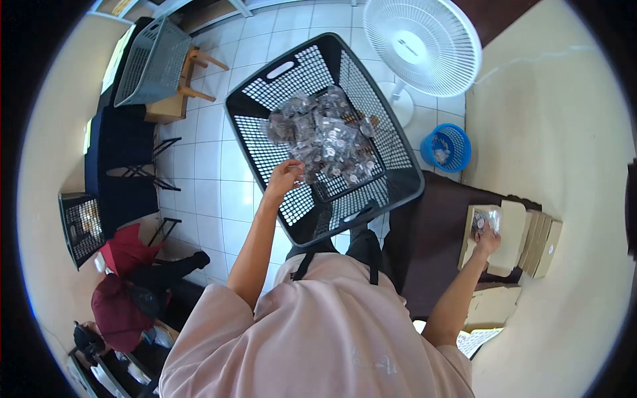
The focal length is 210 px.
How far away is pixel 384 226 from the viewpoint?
4.361 ft

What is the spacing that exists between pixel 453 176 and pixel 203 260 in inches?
86.08

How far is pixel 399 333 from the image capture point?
0.233m

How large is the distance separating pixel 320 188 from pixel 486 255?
0.676 m

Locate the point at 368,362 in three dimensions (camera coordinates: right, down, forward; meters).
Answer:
(0.043, 0.170, 0.176)

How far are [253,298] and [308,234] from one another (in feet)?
1.047

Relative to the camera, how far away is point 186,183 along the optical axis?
1.513 m

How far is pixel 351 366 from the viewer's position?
0.159 meters

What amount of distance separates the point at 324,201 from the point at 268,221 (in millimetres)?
456

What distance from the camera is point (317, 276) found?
1.510 ft

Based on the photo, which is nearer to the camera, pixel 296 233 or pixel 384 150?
pixel 296 233

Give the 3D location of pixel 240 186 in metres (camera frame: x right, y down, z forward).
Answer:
(-0.715, -0.184, 1.515)

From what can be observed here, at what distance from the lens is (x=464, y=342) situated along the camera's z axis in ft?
1.848

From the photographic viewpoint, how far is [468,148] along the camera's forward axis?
0.906 meters

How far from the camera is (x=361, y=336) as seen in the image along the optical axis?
0.223 meters

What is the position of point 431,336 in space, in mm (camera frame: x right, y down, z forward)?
(216, 268, 331)

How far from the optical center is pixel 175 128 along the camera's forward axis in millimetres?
1431

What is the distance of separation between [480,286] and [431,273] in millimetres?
214

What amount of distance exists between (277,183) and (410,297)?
20.63 inches
